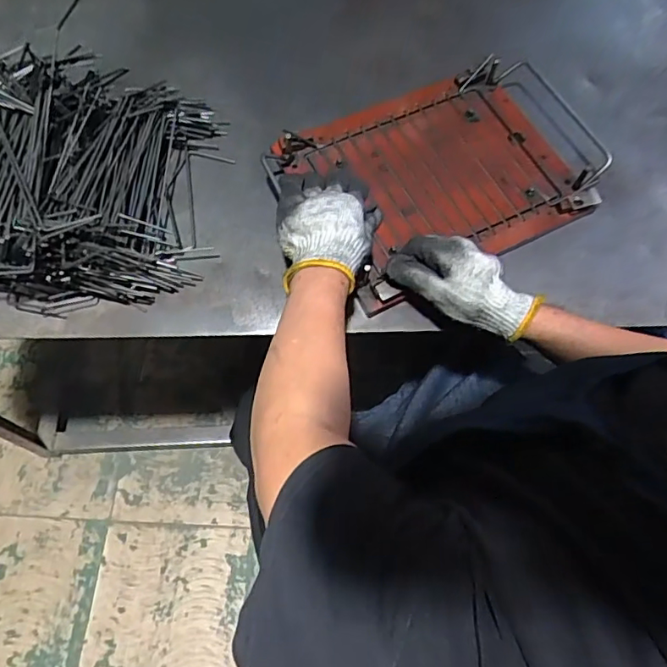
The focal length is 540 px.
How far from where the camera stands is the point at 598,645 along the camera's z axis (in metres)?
0.143

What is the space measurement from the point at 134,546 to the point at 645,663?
1150 mm

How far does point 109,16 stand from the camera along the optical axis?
84.5 cm

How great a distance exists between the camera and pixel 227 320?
0.564 meters

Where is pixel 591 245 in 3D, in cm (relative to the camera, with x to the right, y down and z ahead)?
(29.3, -10.0, 61.1)

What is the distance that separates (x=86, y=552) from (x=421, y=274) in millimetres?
973

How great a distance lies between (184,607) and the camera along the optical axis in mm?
1069

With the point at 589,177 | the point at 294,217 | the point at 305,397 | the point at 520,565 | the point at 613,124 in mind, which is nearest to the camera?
the point at 520,565

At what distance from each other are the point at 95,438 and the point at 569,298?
99.1 cm

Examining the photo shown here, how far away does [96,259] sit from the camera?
535mm

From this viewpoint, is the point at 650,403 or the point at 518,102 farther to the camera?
the point at 518,102

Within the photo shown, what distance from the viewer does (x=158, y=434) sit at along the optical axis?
115.4 centimetres

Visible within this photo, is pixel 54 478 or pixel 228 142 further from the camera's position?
pixel 54 478

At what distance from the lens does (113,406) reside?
4.254ft

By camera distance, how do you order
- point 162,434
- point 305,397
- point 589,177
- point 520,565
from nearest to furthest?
point 520,565, point 305,397, point 589,177, point 162,434

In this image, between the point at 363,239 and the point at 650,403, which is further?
the point at 363,239

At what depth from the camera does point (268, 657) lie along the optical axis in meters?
0.233

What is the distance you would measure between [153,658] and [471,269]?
0.987 meters

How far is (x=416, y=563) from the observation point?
0.588 ft

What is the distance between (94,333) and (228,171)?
0.240 metres

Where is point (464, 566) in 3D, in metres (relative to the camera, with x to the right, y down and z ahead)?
(0.042, 0.076, 0.174)

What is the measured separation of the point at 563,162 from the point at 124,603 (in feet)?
3.596

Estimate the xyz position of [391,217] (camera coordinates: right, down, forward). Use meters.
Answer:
(0.064, -0.128, 0.592)
